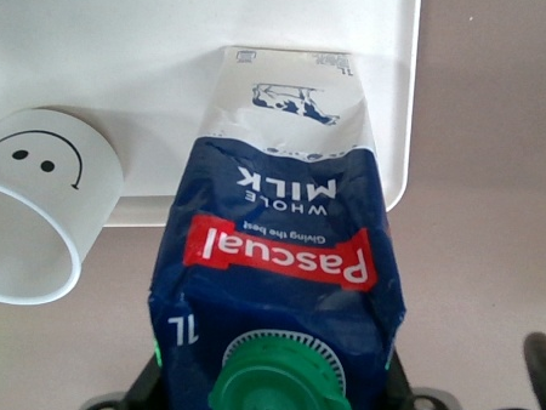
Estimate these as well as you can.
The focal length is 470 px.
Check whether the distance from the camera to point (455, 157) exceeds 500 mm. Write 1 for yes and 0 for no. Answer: 0
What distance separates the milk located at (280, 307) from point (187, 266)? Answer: 25 mm
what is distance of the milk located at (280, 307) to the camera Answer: 109 mm
